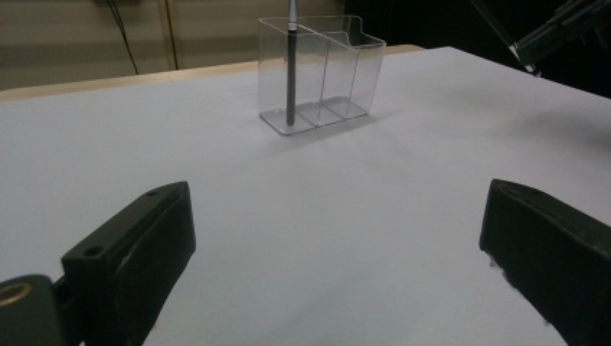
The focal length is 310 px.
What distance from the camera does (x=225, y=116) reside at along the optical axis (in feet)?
1.14

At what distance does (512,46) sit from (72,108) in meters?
0.48

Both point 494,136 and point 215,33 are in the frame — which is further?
point 215,33

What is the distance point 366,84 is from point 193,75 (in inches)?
11.29

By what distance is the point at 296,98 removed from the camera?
0.994 ft

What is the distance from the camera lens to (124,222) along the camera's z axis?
0.07 metres

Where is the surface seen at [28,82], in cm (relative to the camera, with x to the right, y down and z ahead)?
(-101.7, -33.0, 113.5)

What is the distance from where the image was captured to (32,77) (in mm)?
1132

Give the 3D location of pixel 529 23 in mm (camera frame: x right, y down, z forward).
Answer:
(723, -483, 1001)

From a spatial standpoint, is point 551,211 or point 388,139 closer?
point 551,211

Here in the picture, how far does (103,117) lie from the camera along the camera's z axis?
12.70 inches

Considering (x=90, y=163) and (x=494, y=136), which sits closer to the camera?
(x=90, y=163)

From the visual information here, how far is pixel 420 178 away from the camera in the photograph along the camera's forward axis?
28.9cm

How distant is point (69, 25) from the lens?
3.675 feet

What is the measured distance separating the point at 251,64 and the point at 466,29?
1.02 metres

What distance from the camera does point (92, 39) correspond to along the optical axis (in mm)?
1184

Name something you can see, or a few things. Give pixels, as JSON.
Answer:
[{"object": "clear plastic three-compartment holder", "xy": [322, 74]}]

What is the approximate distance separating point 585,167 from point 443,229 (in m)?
0.22
